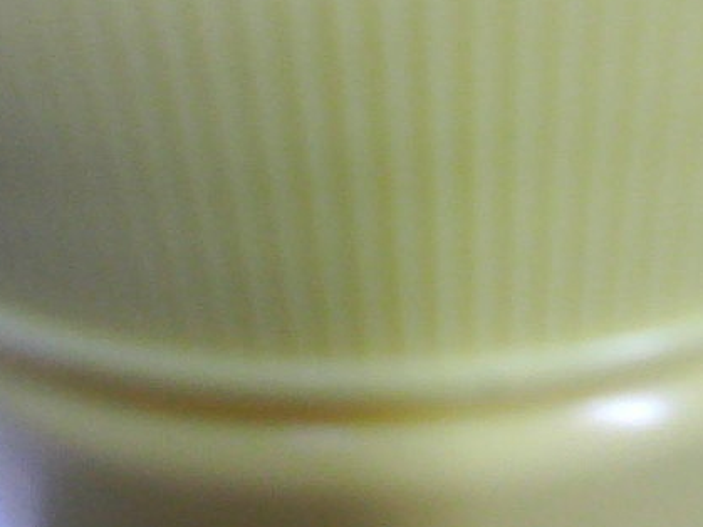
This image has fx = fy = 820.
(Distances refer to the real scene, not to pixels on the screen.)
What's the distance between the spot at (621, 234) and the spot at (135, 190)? 4.1 cm
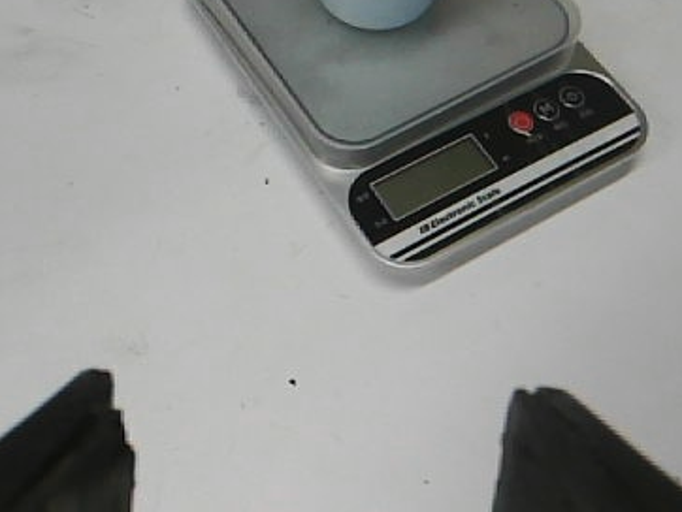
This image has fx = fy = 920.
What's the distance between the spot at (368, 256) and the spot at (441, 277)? 3.3 cm
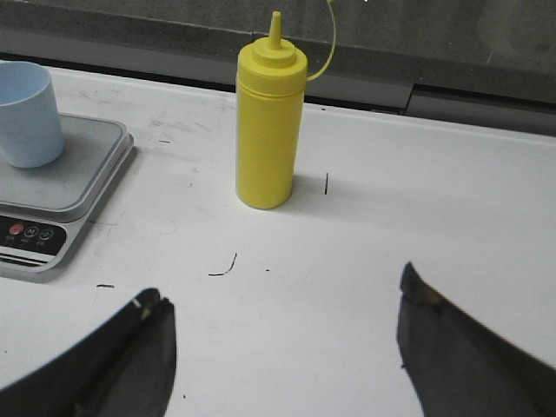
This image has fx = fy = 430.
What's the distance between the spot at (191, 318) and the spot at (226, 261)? 6.6 cm
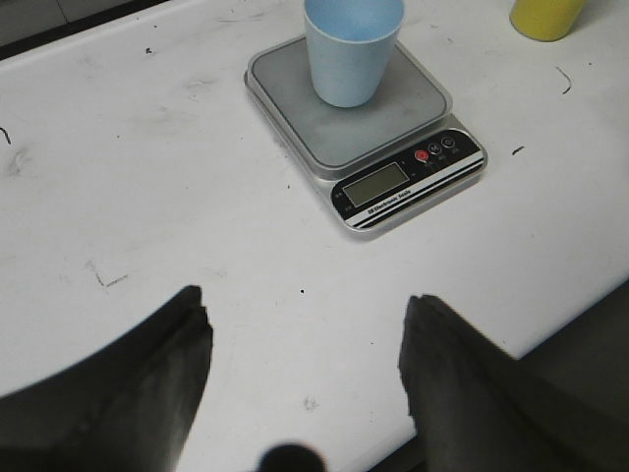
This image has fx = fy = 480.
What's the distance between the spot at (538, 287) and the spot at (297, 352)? 19.6 cm
